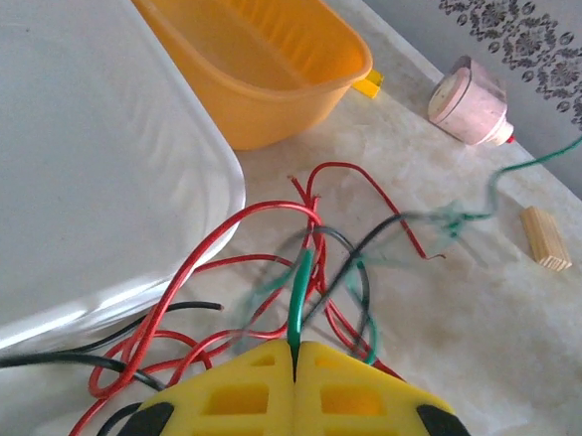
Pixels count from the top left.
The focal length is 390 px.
what is distance between the orange tray @ (268, 69) and the wooden block @ (546, 240)
In centimeters, please. Leave out the unit.
Answer:
29.9
How far into the scene is the wooden block @ (546, 240), counting from the camera? In centimeters, please. Leave out the unit.
Answer:
35.6
distance from camera to the spot at pixel (6, 199)? In centimeters, please. Leave out the unit.
Answer:
19.7
